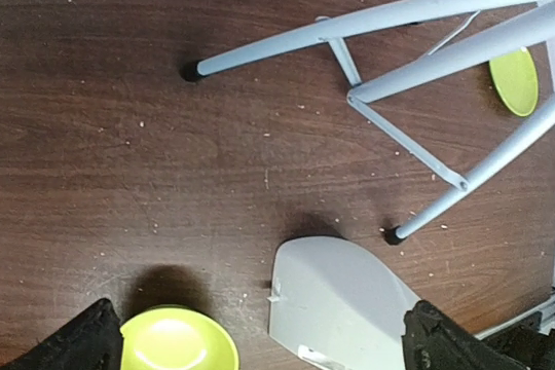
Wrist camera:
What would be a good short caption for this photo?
Gripper above a cluttered wood-grain surface
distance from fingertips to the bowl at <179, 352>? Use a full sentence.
The bowl at <179, 352> is located 25.8 cm from the end effector's fingertips.
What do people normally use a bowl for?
A bowl is normally used to hold or serve food.
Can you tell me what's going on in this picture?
A dark wood-grain surface scattered with small crumbs holds yellow-green dishes, a pale plastic-looking object and a light metal frame with black-tipped legs, with dark gripper fingers at the bottom edge.
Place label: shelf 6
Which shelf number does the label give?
The label gives shelf 6.
